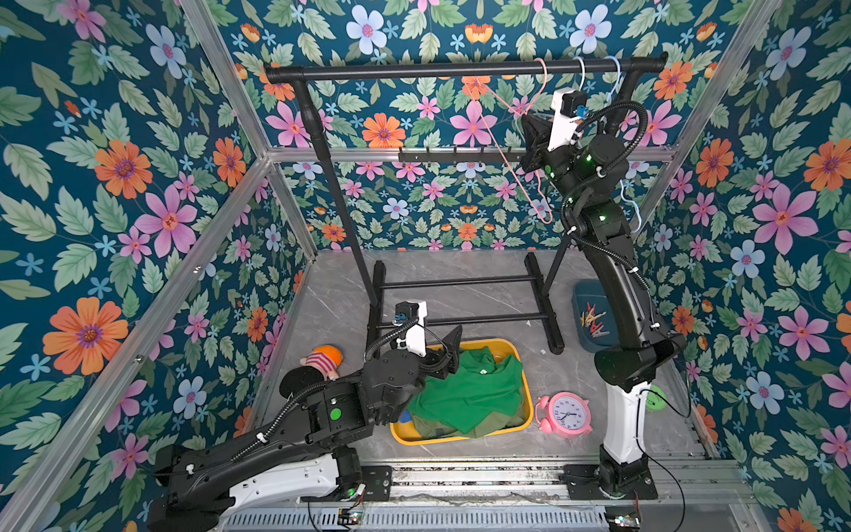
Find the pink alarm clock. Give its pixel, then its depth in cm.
(557, 414), 83.1 cm
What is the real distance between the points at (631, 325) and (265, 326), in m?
0.975
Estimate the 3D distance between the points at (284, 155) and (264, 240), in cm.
26.0
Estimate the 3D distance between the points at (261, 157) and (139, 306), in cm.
53.0
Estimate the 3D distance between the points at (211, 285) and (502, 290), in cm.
82.6
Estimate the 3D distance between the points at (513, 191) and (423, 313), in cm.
69.1
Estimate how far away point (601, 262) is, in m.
0.537
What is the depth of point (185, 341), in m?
0.700
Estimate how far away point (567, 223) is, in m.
0.557
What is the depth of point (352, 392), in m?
0.477
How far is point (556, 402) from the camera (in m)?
0.851
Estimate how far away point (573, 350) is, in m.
0.977
